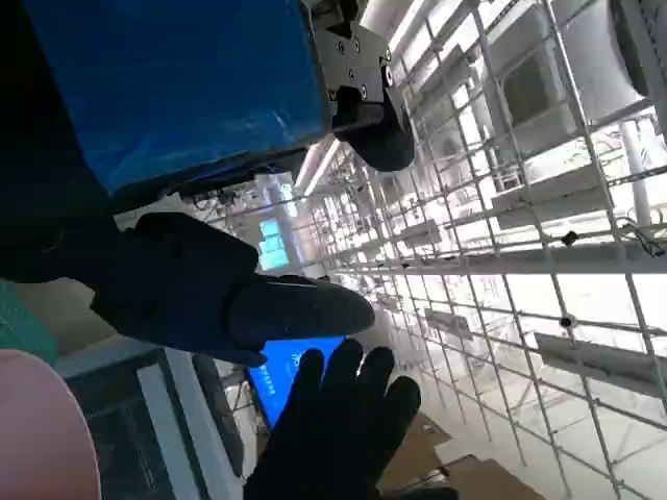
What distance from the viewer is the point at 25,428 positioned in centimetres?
29.3

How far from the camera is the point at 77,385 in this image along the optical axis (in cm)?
107.0

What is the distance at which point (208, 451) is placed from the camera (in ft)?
3.377

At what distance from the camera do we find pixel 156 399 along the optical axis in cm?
100.8

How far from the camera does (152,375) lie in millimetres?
1008

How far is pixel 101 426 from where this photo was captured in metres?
1.077

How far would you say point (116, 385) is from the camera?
1076 millimetres

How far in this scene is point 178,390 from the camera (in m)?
1.025
